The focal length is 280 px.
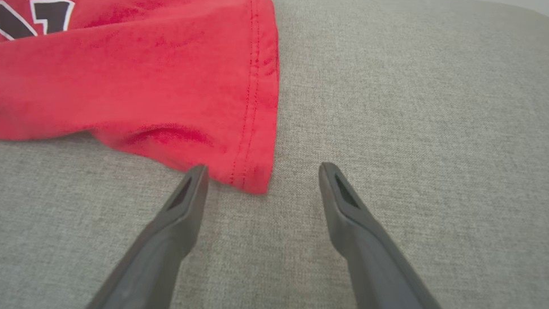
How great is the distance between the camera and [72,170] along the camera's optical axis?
0.134 m

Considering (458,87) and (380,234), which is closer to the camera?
(380,234)

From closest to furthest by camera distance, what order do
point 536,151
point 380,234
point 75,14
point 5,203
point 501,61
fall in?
point 380,234
point 5,203
point 536,151
point 75,14
point 501,61

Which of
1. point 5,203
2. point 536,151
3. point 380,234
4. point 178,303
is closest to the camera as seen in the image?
point 380,234

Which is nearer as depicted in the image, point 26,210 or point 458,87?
point 26,210

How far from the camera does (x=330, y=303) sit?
0.104m

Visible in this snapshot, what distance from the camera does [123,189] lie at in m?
0.129

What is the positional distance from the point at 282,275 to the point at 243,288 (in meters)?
0.016

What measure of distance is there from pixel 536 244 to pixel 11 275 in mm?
227

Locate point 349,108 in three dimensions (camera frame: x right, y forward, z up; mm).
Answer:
(45, 167, 28)

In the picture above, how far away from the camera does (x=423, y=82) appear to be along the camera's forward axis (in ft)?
0.615

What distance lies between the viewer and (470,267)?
0.113 metres

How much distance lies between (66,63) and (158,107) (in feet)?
0.223

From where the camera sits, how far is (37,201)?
12.3 centimetres

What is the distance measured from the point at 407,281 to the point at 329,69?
6.08 inches

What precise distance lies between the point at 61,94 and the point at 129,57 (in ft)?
0.143

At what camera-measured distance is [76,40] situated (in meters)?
0.167

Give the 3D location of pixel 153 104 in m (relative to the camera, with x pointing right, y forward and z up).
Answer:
(-0.066, 0.150, 0.027)

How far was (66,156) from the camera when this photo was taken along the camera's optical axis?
0.139m

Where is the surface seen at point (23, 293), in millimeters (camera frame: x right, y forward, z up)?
(-99, 101, -54)

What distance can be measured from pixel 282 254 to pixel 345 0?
0.274m

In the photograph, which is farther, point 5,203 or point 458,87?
point 458,87

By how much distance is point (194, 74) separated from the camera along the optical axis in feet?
0.552
